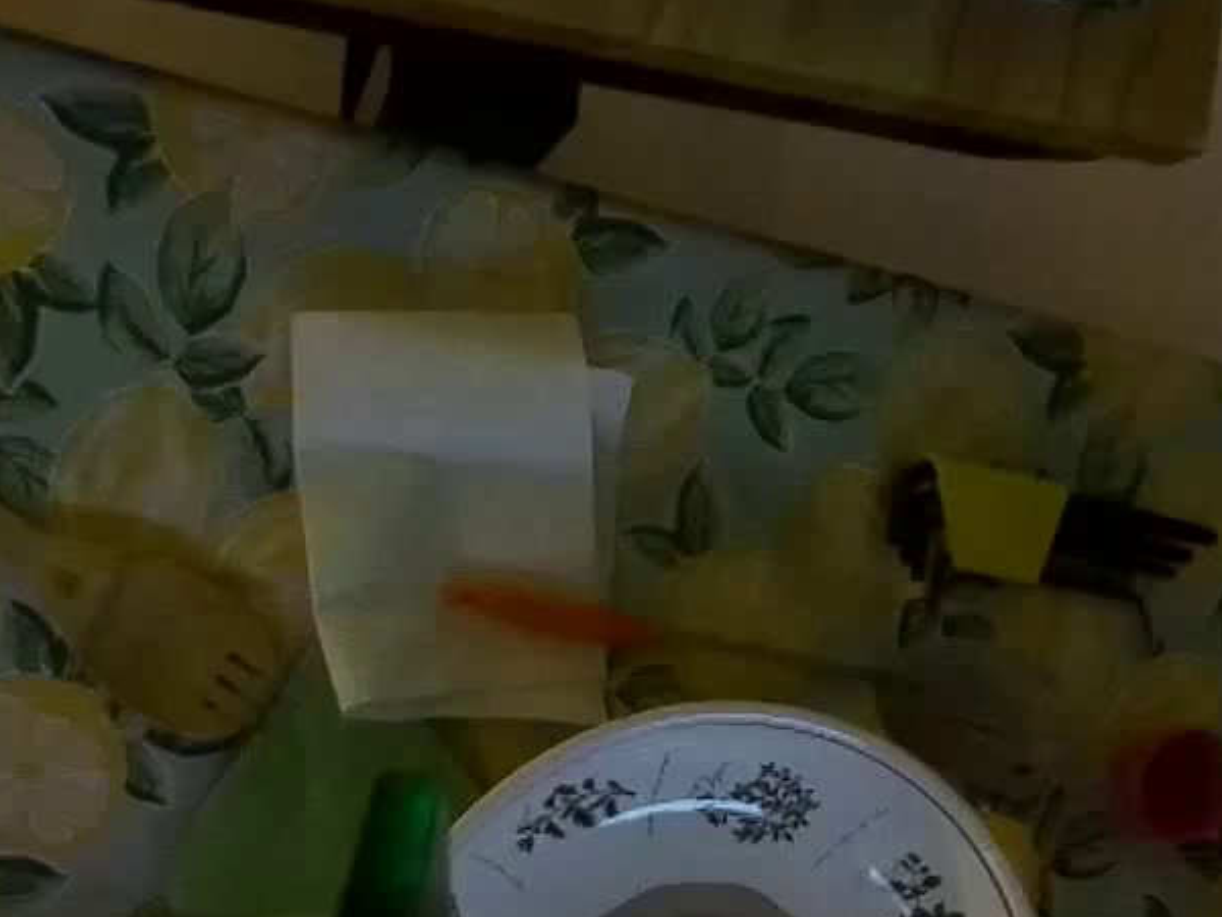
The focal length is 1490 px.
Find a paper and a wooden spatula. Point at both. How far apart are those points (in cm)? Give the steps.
Paper: at (461, 414), depth: about 66.1 cm
Wooden spatula: at (172, 634), depth: about 64.5 cm
Difference in the image plane: about 15.7 cm
Depth difference = 66.1 - 64.5 = 1.6 cm
Straight-line distance = sqrt(difference in the image plane^2 + depth difference^2) = sqrt(15.7^2 + 1.6^2) = 15.8 cm
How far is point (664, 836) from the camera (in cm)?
59.6
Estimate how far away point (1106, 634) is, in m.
0.754
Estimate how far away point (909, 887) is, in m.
0.599
